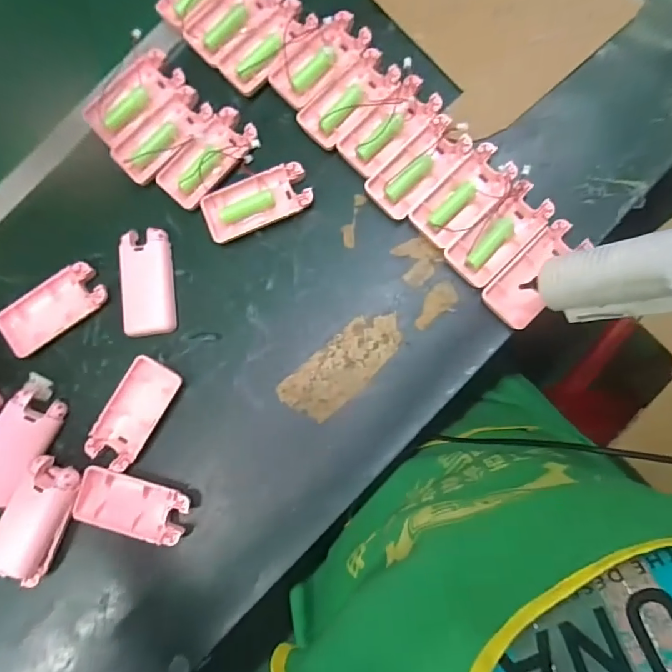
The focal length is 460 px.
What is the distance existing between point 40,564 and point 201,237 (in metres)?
0.309

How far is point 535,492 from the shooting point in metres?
0.283

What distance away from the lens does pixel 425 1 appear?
0.442m

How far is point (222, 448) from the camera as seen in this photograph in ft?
1.349

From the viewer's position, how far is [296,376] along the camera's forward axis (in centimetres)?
40.7

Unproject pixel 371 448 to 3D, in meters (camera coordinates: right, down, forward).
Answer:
(0.030, 0.096, 0.392)

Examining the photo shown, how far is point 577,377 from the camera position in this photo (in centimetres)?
94.5

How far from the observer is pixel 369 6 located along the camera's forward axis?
1.450 feet

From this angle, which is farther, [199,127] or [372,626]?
[199,127]

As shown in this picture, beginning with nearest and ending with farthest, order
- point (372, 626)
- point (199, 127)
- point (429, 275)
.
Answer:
point (372, 626) → point (429, 275) → point (199, 127)

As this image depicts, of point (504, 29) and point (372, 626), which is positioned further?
point (504, 29)

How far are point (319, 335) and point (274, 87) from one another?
0.757 ft

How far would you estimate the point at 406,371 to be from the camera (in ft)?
1.299

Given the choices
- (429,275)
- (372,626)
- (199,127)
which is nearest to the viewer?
(372,626)

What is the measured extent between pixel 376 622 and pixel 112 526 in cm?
26.7

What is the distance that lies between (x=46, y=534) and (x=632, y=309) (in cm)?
48.4

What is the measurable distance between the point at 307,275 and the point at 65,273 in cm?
21.4

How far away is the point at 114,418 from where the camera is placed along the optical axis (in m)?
0.416

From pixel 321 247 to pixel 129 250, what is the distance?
17.0cm

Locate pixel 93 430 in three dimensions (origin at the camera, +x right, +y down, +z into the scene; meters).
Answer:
(-0.209, 0.082, 0.412)

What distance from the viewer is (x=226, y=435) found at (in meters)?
0.411

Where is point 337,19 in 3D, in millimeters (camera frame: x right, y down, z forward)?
(3, -288, 431)

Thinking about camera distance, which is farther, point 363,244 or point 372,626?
point 363,244
